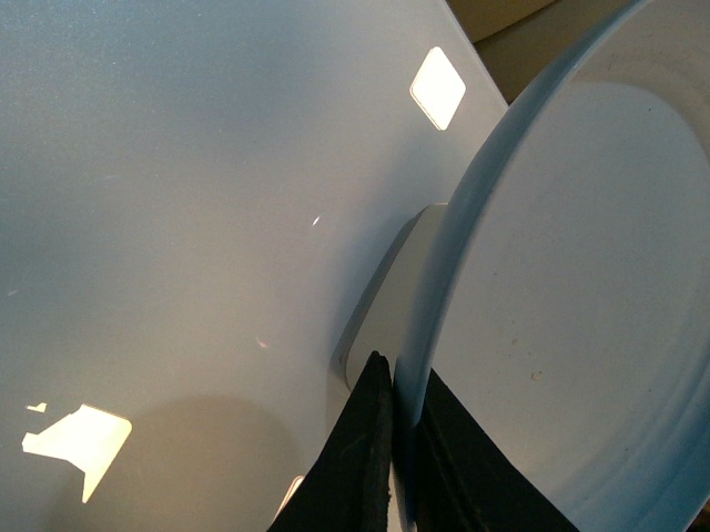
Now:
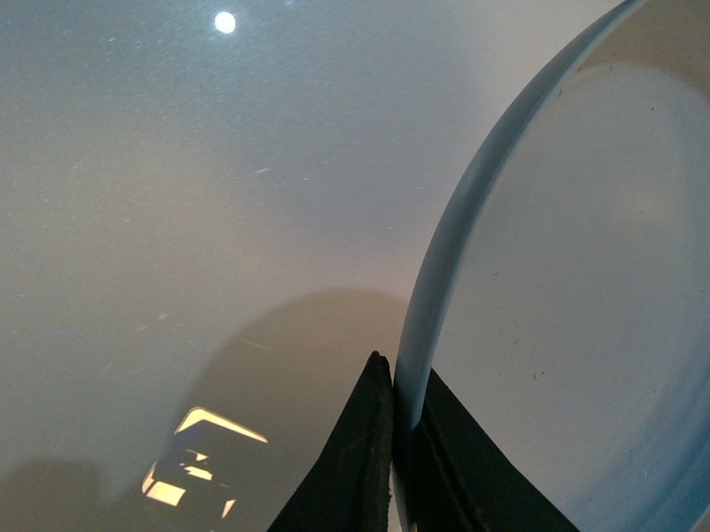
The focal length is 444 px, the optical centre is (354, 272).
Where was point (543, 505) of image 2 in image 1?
on the gripper
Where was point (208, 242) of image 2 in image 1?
out of view
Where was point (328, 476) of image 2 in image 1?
on the gripper
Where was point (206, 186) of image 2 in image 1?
out of view
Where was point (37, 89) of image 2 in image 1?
out of view
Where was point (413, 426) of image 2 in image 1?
on the gripper
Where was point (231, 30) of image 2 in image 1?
out of view
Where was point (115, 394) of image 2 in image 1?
out of view
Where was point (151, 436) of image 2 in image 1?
out of view
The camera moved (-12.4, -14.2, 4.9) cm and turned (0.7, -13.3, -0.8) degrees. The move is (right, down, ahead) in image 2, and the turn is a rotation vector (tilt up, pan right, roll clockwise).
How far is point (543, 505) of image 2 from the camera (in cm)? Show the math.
Same point in image 1: it moves with the camera, so can't triangulate
Depth by eye ~ 6.2 cm
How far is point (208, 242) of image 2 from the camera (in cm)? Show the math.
Same point in image 1: out of view, so can't triangulate
Depth by eye ~ 25.1 cm
